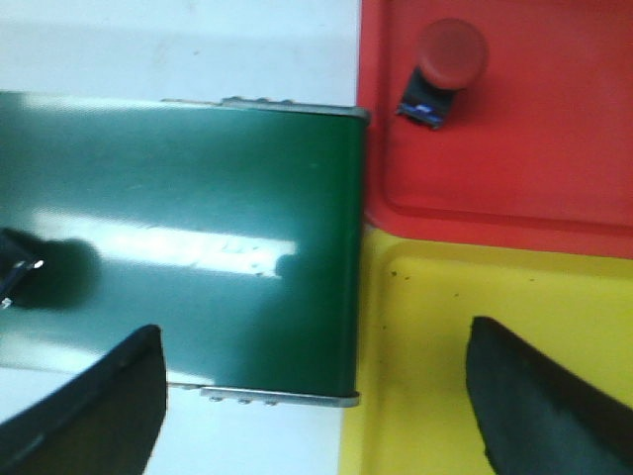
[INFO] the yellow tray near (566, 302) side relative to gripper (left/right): right
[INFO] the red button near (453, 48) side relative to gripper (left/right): right
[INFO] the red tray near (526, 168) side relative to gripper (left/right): right
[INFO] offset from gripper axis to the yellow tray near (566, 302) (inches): 6.3 right, 3.5 down
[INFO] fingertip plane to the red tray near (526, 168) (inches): 8.9
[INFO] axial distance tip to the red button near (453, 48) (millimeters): 181
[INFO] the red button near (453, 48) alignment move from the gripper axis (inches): 2.8 right, 2.7 up
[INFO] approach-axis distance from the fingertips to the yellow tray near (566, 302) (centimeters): 18.7
